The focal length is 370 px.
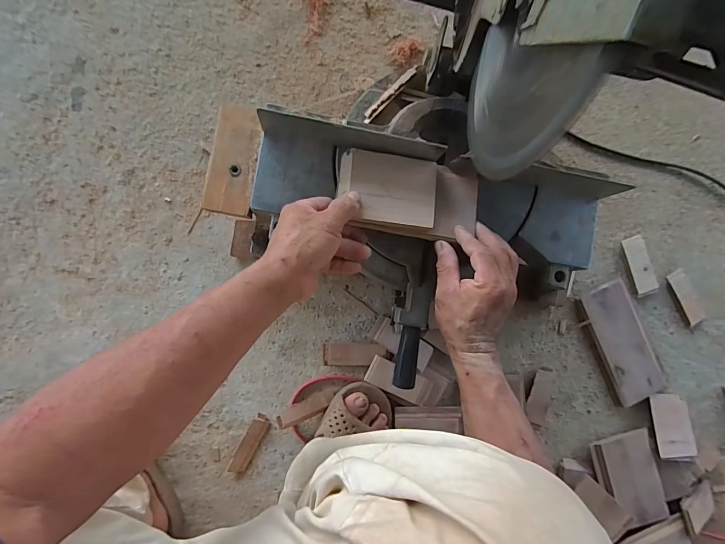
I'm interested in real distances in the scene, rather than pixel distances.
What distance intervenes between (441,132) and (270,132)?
0.213 meters

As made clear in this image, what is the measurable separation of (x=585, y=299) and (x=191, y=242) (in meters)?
0.623

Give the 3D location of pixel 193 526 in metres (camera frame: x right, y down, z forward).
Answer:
(-0.247, 0.372, 0.538)

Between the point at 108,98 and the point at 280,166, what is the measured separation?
0.309 metres

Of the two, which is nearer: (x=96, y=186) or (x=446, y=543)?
(x=446, y=543)

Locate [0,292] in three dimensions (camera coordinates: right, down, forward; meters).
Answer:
(-0.506, 0.028, 0.514)

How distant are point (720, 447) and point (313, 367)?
716 mm

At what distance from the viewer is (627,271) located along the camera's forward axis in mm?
610

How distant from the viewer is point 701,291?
0.632 metres

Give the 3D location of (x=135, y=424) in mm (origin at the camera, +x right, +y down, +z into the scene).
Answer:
(-158, 107, 257)

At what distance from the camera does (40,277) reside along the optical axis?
0.524m

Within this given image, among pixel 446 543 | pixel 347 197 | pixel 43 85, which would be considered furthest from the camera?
pixel 43 85

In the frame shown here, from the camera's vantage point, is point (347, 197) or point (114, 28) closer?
point (347, 197)

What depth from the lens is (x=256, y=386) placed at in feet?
1.815

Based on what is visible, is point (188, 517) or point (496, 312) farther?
point (188, 517)

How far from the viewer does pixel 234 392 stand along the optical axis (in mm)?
549

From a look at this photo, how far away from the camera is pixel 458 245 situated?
435 mm

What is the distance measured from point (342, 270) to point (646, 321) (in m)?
0.549

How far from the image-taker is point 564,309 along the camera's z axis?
0.609m

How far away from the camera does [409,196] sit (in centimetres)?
43.8

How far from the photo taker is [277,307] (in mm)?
348

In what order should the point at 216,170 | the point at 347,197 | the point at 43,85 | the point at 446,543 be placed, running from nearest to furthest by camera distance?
1. the point at 446,543
2. the point at 347,197
3. the point at 216,170
4. the point at 43,85

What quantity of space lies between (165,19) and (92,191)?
0.277m
